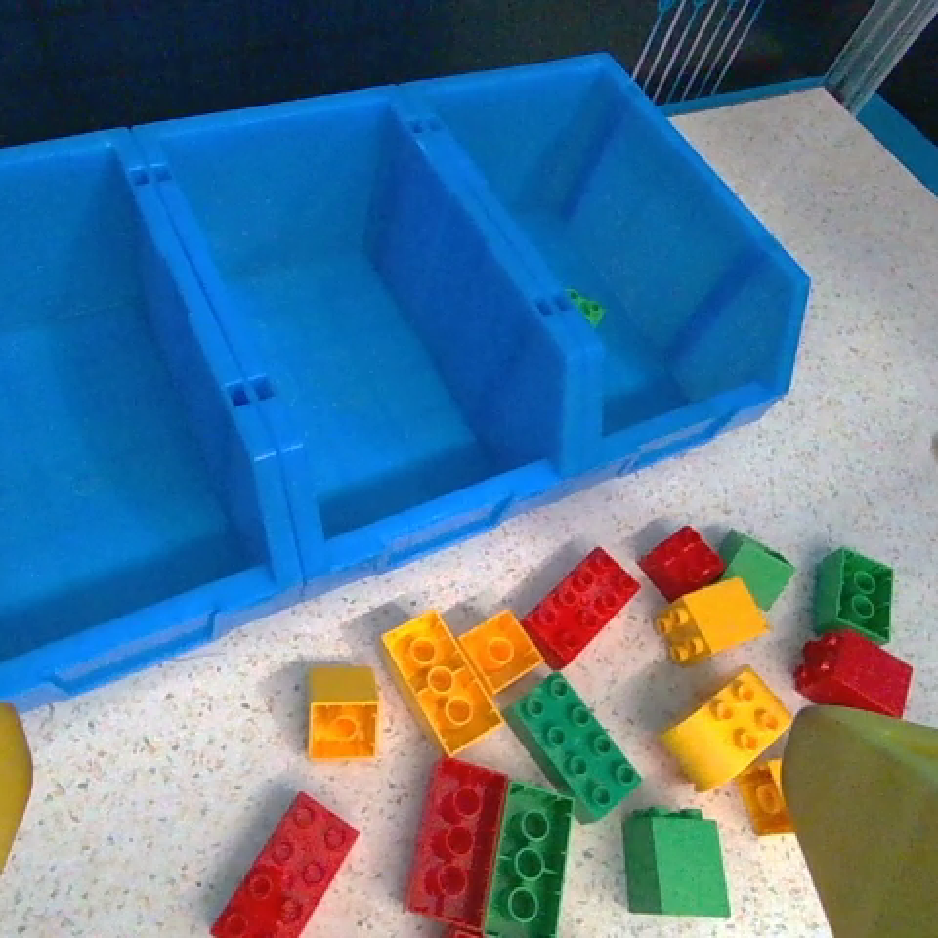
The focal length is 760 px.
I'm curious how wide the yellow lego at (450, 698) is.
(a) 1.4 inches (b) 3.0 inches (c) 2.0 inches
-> a
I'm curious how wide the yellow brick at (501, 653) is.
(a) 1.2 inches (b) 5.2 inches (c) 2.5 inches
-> a
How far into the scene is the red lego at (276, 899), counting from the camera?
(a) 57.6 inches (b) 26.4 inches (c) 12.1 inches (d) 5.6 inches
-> c
